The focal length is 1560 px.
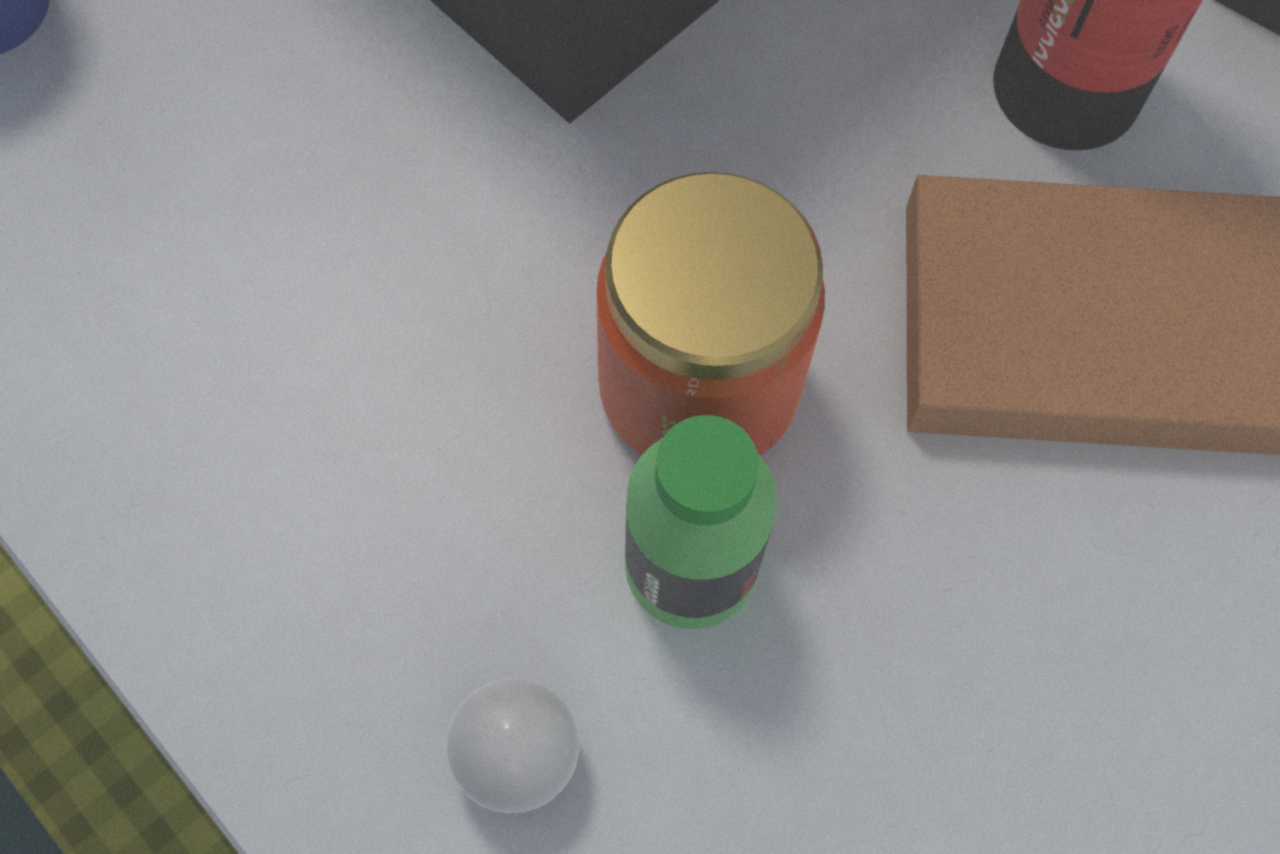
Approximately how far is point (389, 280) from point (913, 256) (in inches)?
7.73

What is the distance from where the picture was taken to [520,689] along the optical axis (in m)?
0.49

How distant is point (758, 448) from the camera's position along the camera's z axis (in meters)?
0.55

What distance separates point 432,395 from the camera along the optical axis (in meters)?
0.57

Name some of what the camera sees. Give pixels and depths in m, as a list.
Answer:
- bottle [698,523]: 0.459 m

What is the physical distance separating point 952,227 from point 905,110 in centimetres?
7.2

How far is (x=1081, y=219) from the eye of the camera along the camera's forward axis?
0.57 meters

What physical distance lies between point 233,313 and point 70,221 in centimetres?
7.6

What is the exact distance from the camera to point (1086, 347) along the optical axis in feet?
1.81

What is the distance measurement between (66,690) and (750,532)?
1.12m

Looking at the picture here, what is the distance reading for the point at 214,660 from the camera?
1.743 ft

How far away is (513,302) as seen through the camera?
0.58m

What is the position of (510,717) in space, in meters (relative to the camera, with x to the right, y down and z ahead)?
(-0.040, 0.090, 0.483)

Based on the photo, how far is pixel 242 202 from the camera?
23.57 inches

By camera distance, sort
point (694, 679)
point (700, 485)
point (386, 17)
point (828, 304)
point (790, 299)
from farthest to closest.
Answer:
1. point (386, 17)
2. point (828, 304)
3. point (694, 679)
4. point (790, 299)
5. point (700, 485)

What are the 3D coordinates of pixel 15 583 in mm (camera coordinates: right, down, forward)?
(-584, 146, 1456)

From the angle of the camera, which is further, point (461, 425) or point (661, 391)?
point (461, 425)

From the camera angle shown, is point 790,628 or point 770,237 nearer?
point 770,237
